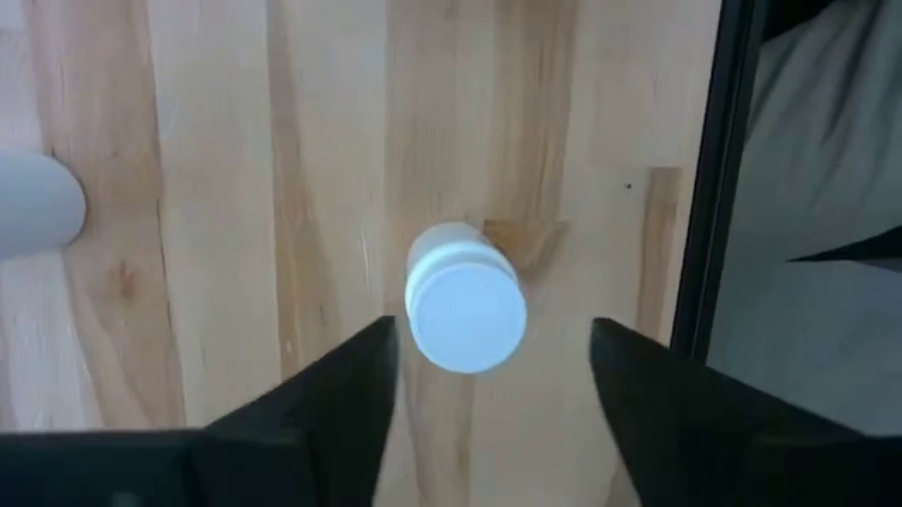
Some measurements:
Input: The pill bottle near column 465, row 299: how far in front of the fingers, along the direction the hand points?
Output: 0.026 meters
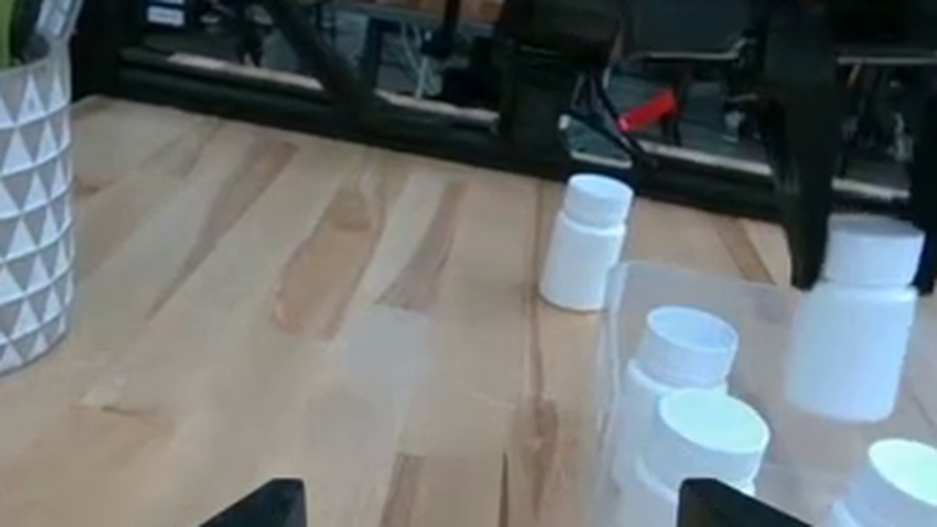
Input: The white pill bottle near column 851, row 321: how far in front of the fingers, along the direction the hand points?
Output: 0.201 meters
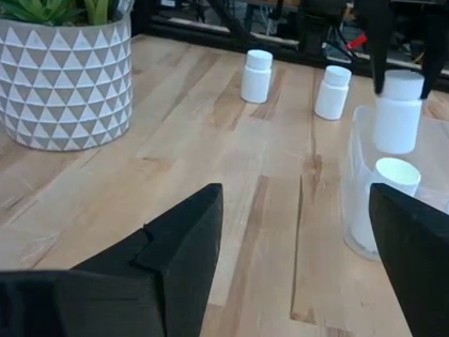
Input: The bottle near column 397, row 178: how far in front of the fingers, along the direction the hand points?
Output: 0.134 meters
